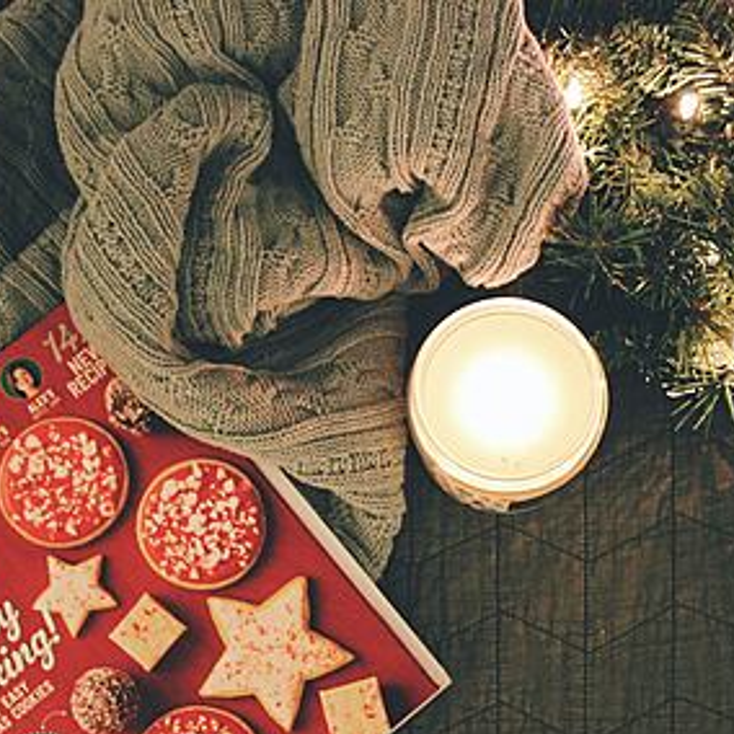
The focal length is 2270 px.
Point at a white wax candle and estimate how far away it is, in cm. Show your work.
Pixel: (505, 401)
Edges: (484, 505), (528, 301)
Size in the image = sqrt((528 - 484)^2 + (505 - 301)^2) = 209 px
True size: about 9.8 cm
Distance from the camera = focal length * true size / size in the image = 2270 * 9.8 / 209 = 106.4 cm
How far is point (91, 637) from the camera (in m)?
1.109
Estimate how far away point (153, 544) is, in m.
1.104
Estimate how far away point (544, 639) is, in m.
1.134
